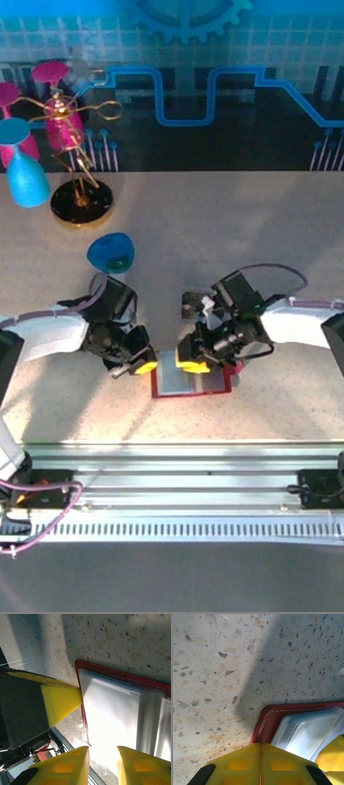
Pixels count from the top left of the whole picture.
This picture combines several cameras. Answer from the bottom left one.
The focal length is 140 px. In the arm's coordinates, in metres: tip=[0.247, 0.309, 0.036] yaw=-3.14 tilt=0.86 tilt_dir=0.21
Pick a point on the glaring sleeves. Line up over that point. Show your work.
Glaring sleeves: pixel (110, 706)
Where the gripper would land: (121, 738)
Error right in the picture ≈ -0.011 m
Error up in the picture ≈ 0.024 m
Picture right, in the arm's axes = (cos(yaw), sin(yaw)) = (cos(-3.14), sin(-3.14)) = (-1.000, -0.002)
Picture up, in the arm's axes = (-sin(yaw), cos(yaw)) = (0.002, -1.000)
Move = error right · picture right + error up · picture up = -0.011 · (-1.000, -0.002) + 0.024 · (0.002, -1.000) = (0.011, -0.024) m
New position = tip + move = (0.247, 0.309) + (0.011, -0.024) = (0.258, 0.285) m
Length of the move = √(0.011² + (-0.024)²) = 0.026 m
Lined up to begin with (within 0.02 m)? 0.026 ≥ 0.02, so no
